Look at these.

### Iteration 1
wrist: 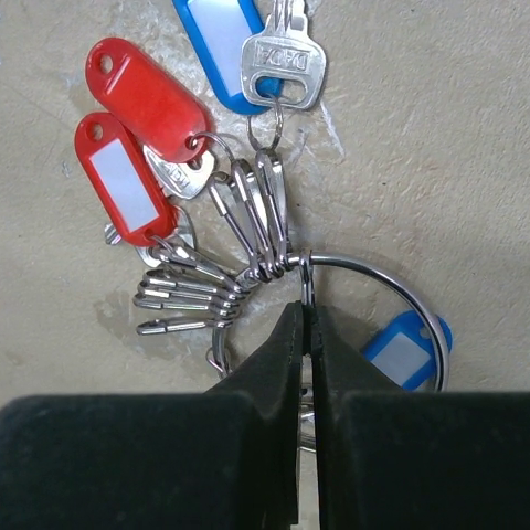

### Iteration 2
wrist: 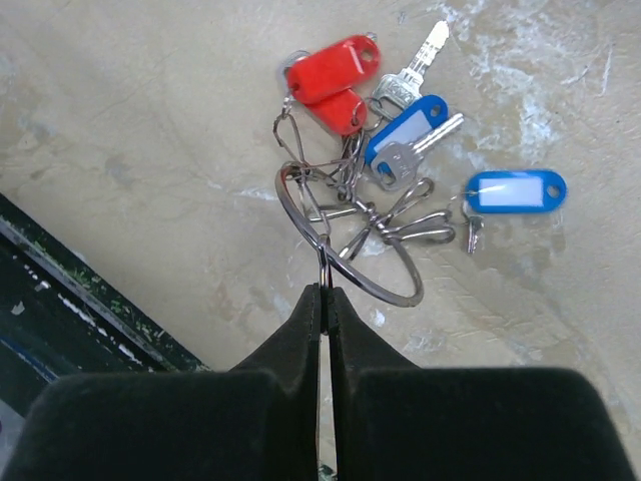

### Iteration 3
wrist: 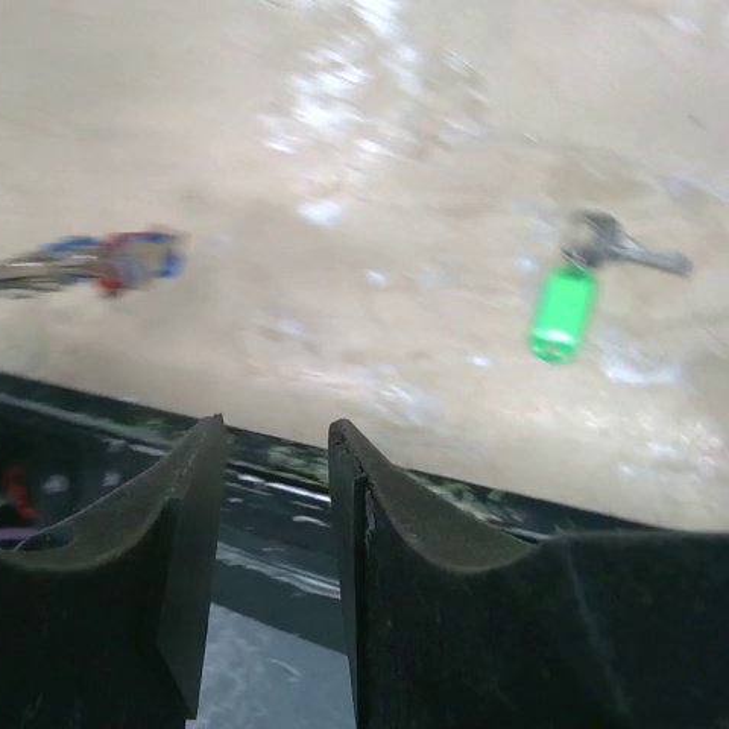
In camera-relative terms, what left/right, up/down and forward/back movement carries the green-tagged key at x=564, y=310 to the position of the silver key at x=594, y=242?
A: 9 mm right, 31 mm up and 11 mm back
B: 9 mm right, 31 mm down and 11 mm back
A: 9 mm right, 31 mm up and 11 mm back
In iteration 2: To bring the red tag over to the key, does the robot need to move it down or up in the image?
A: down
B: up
A: down
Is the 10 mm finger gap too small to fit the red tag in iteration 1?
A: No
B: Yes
B: Yes
